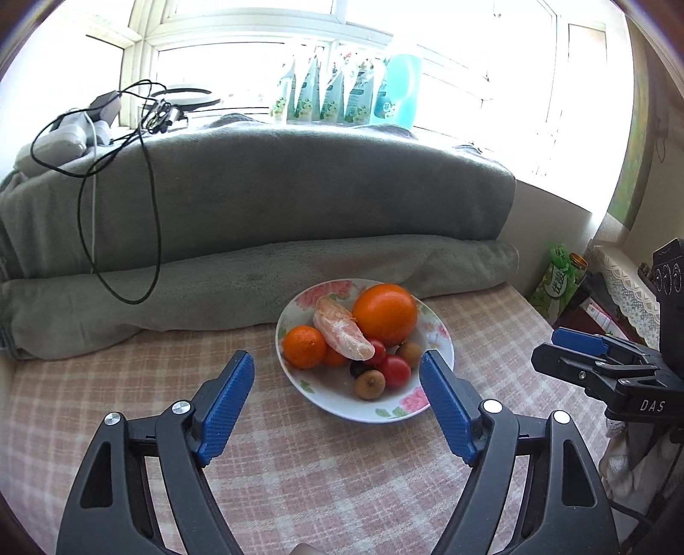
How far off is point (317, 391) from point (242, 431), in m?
0.076 m.

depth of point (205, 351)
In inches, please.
9.6 in.

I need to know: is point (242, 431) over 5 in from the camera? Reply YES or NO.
YES.

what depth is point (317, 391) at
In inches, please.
8.1 in.

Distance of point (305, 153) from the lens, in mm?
240 mm.

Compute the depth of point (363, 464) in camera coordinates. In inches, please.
7.1 in.

